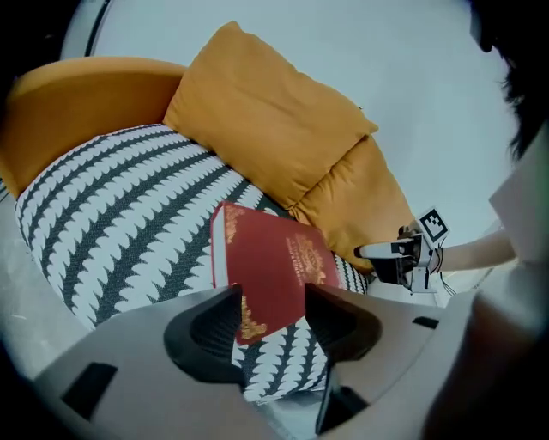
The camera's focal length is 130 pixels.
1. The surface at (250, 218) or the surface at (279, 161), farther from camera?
The surface at (279, 161).
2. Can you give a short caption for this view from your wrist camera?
A gripper reaches toward a red book on a patterned seat with mustard-coloured pillows.
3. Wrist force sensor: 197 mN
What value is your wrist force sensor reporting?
197 mN
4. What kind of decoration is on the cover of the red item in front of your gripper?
ornate gold designs
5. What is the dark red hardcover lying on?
the patterned seat cushion
